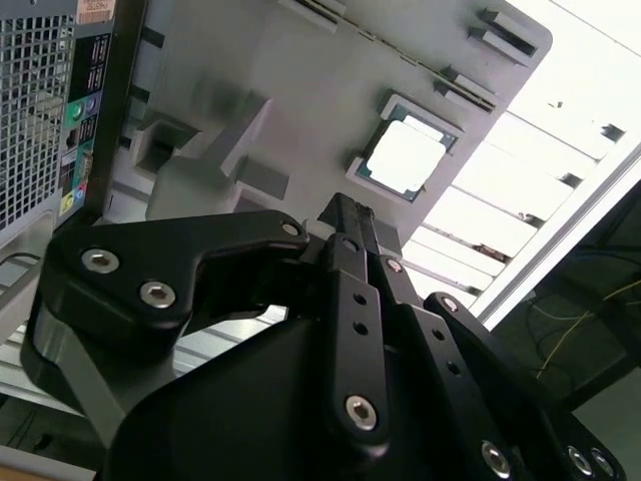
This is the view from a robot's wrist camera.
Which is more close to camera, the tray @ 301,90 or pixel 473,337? Pretty sure it's pixel 473,337.
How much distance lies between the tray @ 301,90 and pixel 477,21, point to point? Approximately 4.5 inches.
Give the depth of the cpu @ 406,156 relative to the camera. Roughly 10.5 inches from the viewpoint.
